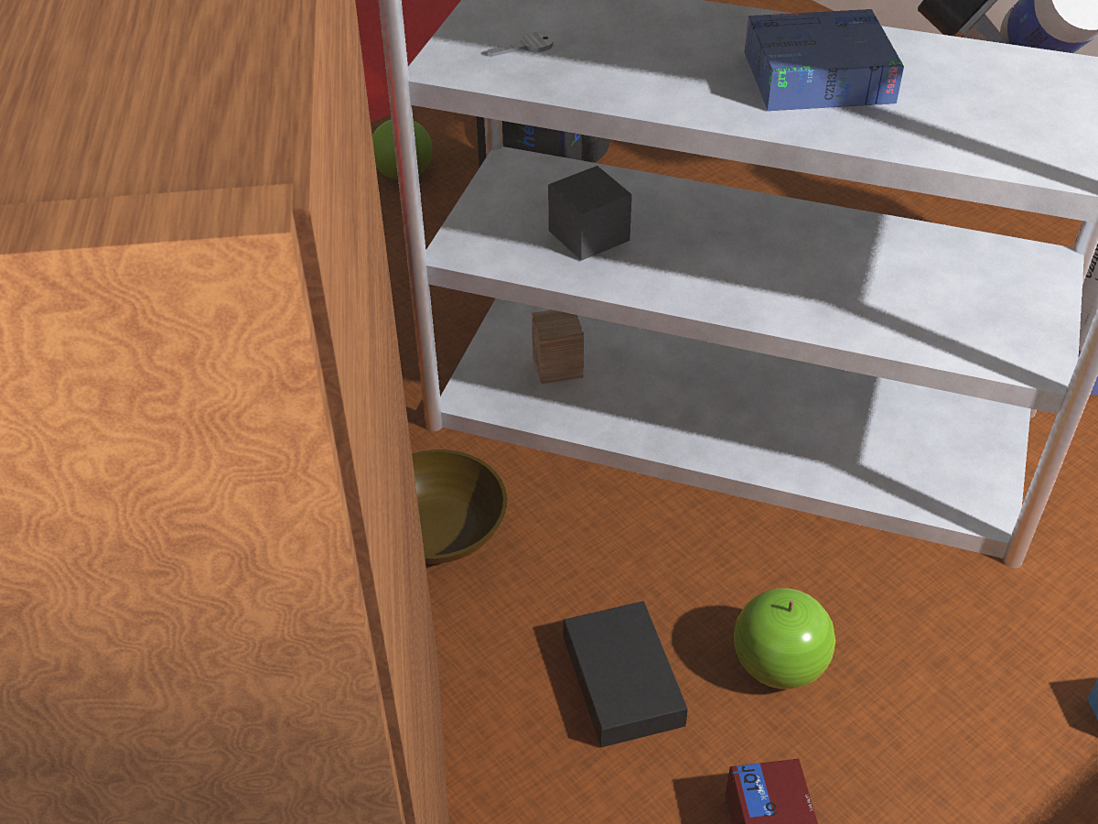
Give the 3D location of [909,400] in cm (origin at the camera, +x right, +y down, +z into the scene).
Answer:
(29.5, -0.9, 104.5)

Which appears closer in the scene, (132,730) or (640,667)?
(132,730)

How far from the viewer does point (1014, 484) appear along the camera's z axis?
3.208 ft

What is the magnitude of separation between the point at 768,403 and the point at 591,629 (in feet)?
0.89

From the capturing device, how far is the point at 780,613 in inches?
33.06

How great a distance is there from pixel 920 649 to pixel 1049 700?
0.09 m

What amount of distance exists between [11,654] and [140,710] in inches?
1.64

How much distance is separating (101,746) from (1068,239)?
1.09m

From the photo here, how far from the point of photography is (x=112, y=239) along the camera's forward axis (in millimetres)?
254

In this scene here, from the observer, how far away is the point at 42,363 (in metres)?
0.27

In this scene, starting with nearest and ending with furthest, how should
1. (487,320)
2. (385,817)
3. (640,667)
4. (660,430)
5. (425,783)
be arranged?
(385,817), (425,783), (640,667), (660,430), (487,320)

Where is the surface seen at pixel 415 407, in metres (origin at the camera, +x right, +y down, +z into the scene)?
(-0.112, -0.003, 1.070)

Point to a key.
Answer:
(526, 44)

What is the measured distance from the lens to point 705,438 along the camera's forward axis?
3.336ft

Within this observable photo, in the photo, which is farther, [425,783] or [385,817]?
[425,783]

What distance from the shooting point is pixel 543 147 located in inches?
47.10

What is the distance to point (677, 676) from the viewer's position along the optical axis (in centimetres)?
87.9

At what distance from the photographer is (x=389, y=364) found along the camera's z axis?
54.7 centimetres
